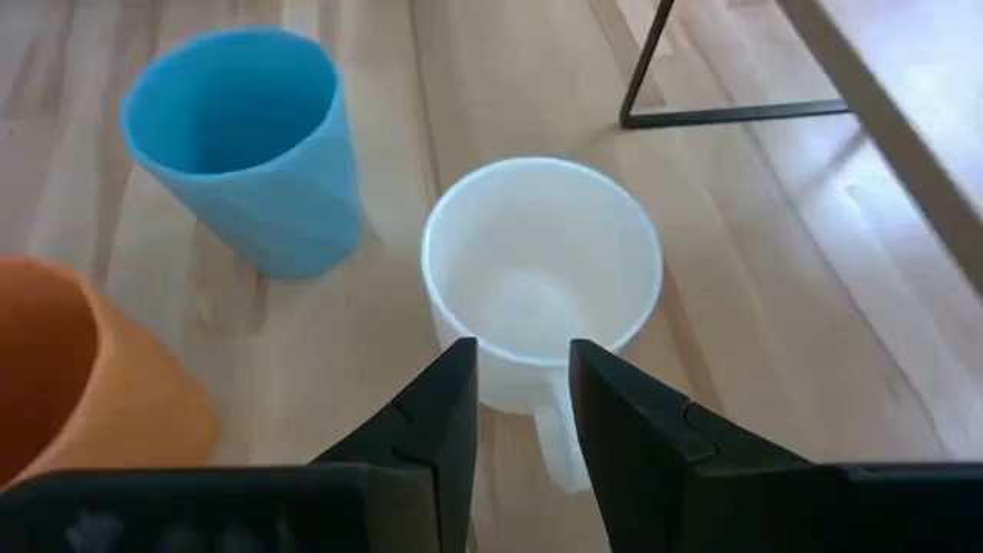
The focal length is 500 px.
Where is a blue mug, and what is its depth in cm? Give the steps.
Pixel: (246, 146)
Opposite edges: (218, 32), (261, 271)
Apparent size = √((261 - 218)² + (271 - 32)²) = 243 px
True size ≈ 11.3 cm
Distance = focal length × true size / apparent size = 500 × 11.3 / 243 = 23.3 cm
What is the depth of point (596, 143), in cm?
32.2
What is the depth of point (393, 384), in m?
0.243
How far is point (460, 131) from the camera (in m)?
0.323
